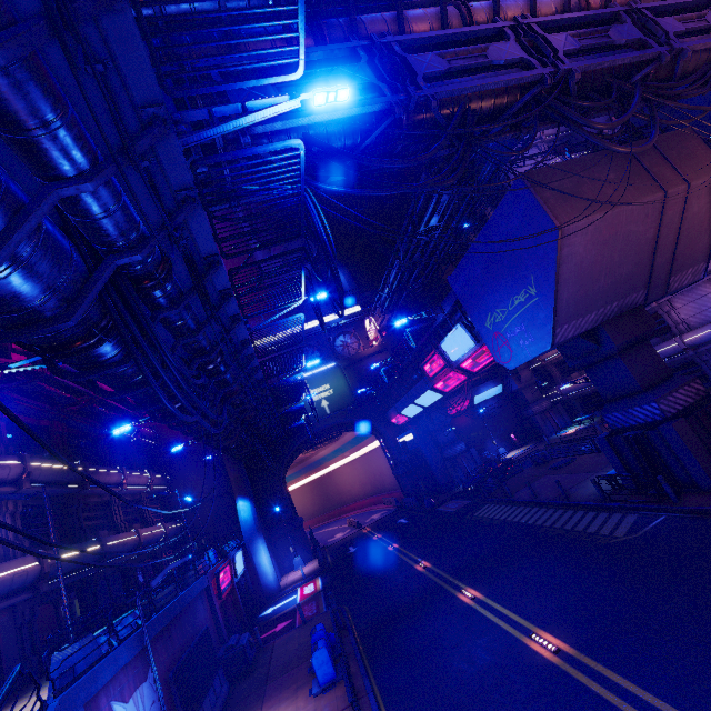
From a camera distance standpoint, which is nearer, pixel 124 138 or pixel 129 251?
pixel 124 138

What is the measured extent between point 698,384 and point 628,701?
1353 cm

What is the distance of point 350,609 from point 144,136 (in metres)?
22.2

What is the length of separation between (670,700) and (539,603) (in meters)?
5.22

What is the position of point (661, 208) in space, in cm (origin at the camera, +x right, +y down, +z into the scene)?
(1261, -607, 1465)

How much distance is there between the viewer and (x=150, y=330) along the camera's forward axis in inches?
285

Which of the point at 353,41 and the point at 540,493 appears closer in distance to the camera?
the point at 353,41

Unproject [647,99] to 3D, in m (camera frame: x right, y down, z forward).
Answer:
(9.92, -8.71, 12.09)

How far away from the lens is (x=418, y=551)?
23.5 m

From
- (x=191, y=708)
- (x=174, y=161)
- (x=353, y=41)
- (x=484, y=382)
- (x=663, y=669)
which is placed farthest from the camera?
(x=484, y=382)

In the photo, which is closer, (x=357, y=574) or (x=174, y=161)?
(x=174, y=161)

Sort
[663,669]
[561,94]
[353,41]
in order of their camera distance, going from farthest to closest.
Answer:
[561,94] → [353,41] → [663,669]

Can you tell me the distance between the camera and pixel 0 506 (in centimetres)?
1609

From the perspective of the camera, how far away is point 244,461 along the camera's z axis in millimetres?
27047

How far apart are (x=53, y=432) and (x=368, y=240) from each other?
53259 mm

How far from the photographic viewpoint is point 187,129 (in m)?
7.75

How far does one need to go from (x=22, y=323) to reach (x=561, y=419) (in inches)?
1898

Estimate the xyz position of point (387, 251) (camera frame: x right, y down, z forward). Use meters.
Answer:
(5.15, -16.89, 57.81)

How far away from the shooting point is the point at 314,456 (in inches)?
2411

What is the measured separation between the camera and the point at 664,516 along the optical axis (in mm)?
13711

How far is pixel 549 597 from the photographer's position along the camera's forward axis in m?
12.1

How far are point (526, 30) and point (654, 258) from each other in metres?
10.8

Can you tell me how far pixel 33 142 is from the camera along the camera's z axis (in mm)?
4109
